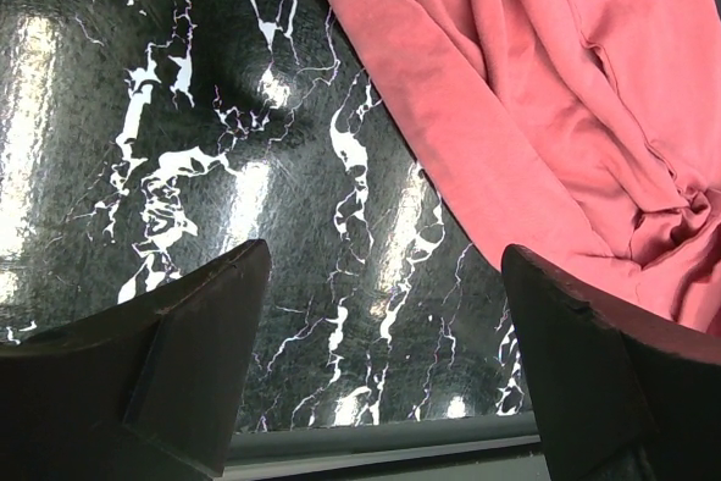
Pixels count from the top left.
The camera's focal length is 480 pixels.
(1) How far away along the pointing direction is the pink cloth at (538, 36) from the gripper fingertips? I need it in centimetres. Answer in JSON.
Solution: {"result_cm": 16.0}
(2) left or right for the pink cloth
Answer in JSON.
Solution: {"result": "right"}
